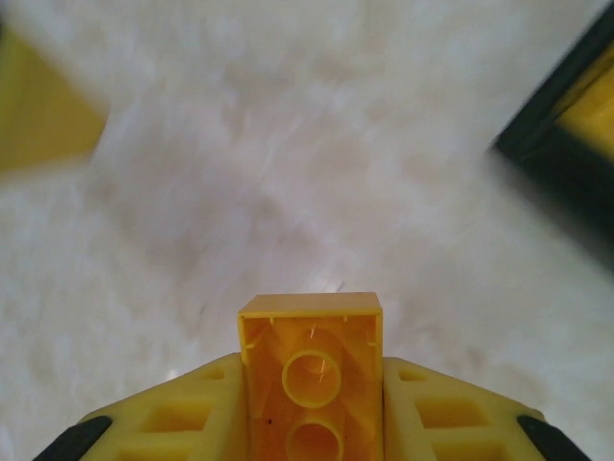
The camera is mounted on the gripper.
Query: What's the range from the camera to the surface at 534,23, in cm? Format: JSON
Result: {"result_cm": 21}
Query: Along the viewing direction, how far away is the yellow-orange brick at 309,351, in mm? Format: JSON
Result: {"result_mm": 77}
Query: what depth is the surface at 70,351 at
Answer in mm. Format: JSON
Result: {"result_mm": 224}
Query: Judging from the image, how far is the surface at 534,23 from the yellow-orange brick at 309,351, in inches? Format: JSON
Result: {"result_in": 9}
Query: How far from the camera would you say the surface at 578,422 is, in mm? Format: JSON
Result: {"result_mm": 164}
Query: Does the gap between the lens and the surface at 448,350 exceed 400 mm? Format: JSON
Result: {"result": false}
